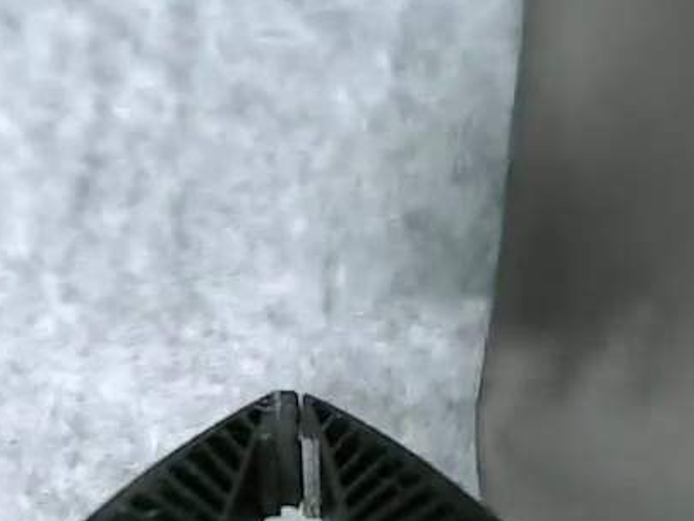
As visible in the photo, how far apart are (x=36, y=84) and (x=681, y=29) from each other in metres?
0.104

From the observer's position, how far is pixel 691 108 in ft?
0.432

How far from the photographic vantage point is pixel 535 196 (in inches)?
5.42

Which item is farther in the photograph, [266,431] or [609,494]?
[609,494]

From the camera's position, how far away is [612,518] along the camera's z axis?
15.9 centimetres

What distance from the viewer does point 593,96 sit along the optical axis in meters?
0.131

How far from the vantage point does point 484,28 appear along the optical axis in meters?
0.126

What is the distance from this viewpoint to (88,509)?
17.5cm

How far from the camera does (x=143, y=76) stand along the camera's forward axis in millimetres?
128

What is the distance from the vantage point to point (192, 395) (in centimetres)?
15.9

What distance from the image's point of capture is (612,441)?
6.15 inches

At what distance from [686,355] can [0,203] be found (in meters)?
0.130

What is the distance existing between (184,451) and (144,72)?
0.061 m

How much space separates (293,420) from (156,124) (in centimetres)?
5.5

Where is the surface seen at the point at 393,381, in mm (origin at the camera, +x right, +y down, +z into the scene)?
(9, 25, 159)

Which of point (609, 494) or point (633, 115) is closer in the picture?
point (633, 115)

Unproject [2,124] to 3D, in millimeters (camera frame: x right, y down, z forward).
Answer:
(-58, -23, 132)

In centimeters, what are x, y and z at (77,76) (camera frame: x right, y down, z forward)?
(-4.4, -3.0, 12.8)

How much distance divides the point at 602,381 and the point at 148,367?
0.295ft

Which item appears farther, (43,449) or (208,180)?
(43,449)

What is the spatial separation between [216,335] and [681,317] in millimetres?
88
